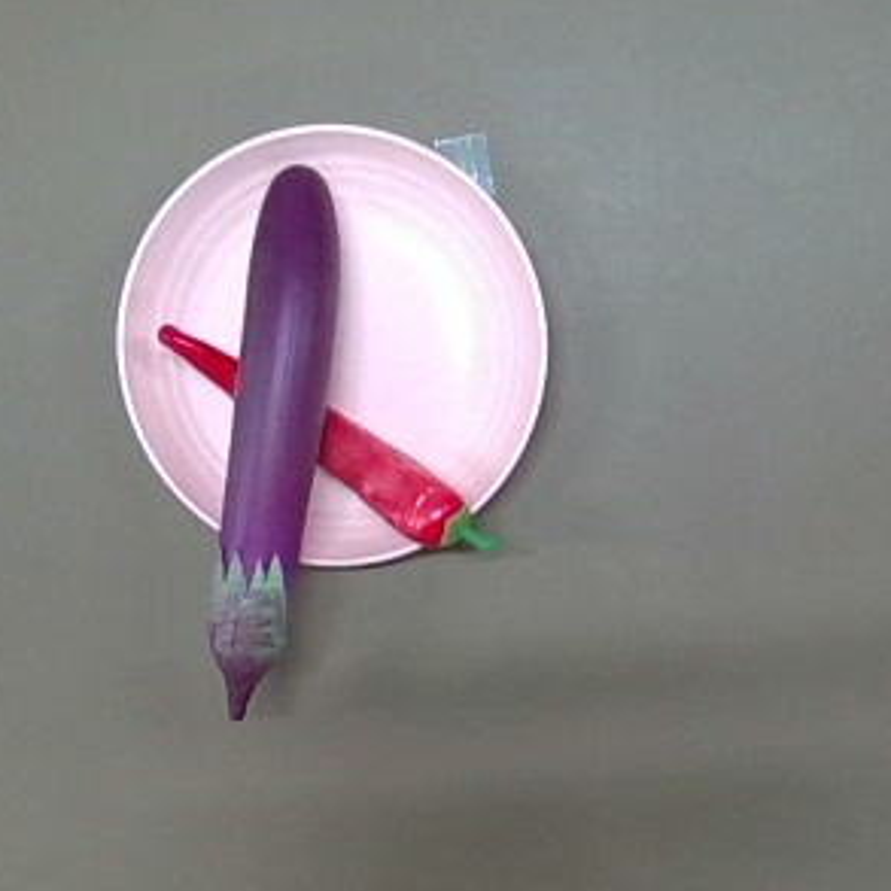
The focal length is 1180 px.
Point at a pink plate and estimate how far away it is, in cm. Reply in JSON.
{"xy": [442, 320], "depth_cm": 54.7}
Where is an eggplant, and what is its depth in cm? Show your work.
Pixel: (293, 253)
Edge pixels: (244, 714), (306, 167)
Apparent size = √((306 − 244)² + (714 − 167)²) = 551 px
Real size ≈ 24.9 cm
Depth = focal length × real size / apparent size = 1180 × 24.9 / 551 = 53.3 cm
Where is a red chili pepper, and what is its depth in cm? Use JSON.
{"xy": [421, 506], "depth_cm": 53.8}
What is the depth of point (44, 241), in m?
0.56
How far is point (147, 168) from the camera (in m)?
0.55
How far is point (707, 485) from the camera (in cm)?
55.5
